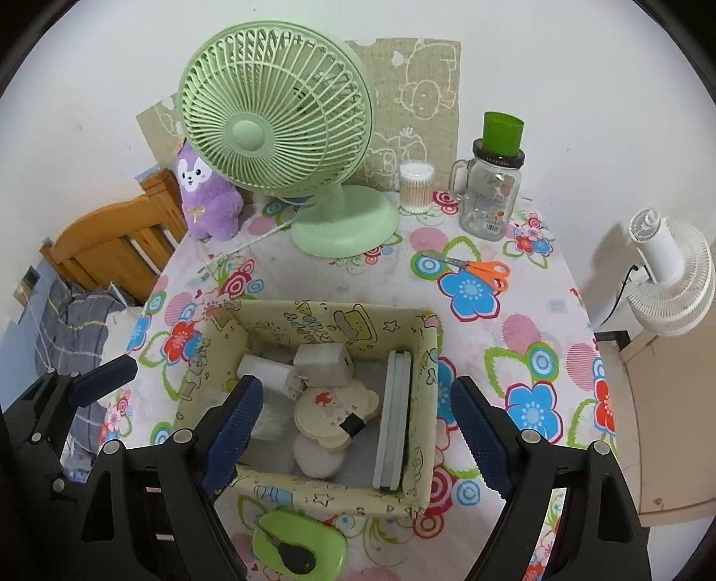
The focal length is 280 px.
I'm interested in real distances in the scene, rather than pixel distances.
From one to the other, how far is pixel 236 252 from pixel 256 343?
0.220m

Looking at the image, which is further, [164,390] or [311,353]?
[164,390]

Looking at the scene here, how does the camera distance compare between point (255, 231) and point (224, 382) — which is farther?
point (255, 231)

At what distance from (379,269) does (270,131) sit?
225 millimetres

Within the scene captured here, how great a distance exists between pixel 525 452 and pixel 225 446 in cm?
9.5

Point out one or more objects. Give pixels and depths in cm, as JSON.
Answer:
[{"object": "jar", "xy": [491, 197], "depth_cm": 31.4}, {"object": "patterned box", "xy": [313, 490], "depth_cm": 15.7}]

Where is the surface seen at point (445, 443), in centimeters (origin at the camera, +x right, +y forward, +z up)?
(8.6, 23.2, -13.2)

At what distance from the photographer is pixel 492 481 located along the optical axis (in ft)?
0.221

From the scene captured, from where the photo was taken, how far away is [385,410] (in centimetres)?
21.3

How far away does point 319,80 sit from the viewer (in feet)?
0.530

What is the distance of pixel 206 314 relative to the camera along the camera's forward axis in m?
0.363

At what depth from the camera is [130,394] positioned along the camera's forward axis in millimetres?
295

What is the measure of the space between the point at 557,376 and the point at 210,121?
45.7cm

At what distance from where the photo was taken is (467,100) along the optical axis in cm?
31.9

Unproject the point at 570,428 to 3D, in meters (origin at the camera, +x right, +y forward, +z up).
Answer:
(0.233, 0.209, -0.133)

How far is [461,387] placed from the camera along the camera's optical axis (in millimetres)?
105

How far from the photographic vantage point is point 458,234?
0.389 metres

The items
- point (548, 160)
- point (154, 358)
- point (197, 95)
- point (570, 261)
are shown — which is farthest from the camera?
point (570, 261)
